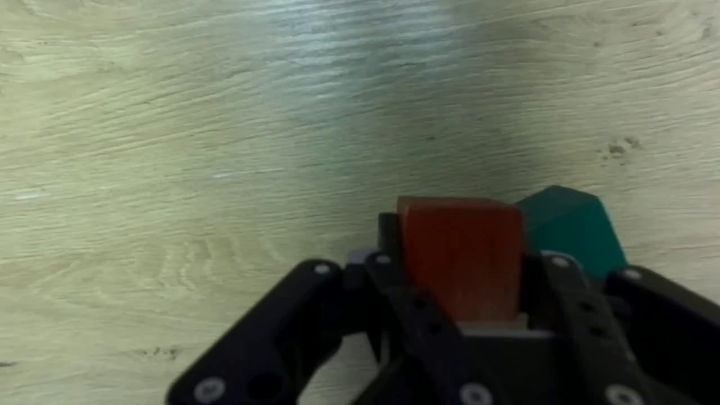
Where along the depth axis is the spot at pixel [457, 74], counting from the camera (centimetres)? Reply in plain English.
Answer: From the lens, the spot at pixel [457, 74] is about 23.7 centimeters away.
i need the depth for the spot at pixel [12, 151]
Measure in centimetres. Reply in plain English.
Answer: The spot at pixel [12, 151] appears at a camera distance of 24.6 centimeters.
The spot at pixel [111, 173] — depth (centimetres)? Reply in plain English.
Answer: The spot at pixel [111, 173] sits 24.7 centimeters from the camera.
i need the depth for the spot at pixel [696, 169]
Measure in centimetres. Reply in plain English.
Answer: The camera's distance to the spot at pixel [696, 169] comes out to 24.6 centimeters.
The spot at pixel [697, 287] is how far from the camera (centimetres)? Reply in plain English.
Answer: From the lens, the spot at pixel [697, 287] is about 25.7 centimeters away.
Distance of the spot at pixel [184, 352] relative to the spot at pixel [696, 169] (centimetres)? Reply in plain English.
Answer: The straight-line distance between the spot at pixel [696, 169] and the spot at pixel [184, 352] is 33.3 centimeters.
Give me the range from the camera to the spot at pixel [184, 352]. Measure in centimetres. Reply in plain English.
Answer: The camera's distance to the spot at pixel [184, 352] comes out to 26.3 centimeters.
Please estimate how far the spot at pixel [111, 173] lies from the spot at pixel [78, 251]. Measure in centimetres. Reply in plain English.
Answer: The real-world distance between the spot at pixel [111, 173] and the spot at pixel [78, 251] is approximately 5.4 centimeters.
